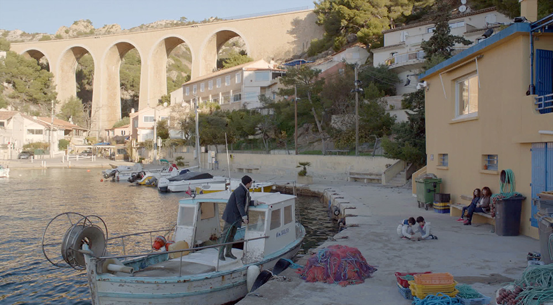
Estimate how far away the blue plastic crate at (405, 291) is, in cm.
599.2
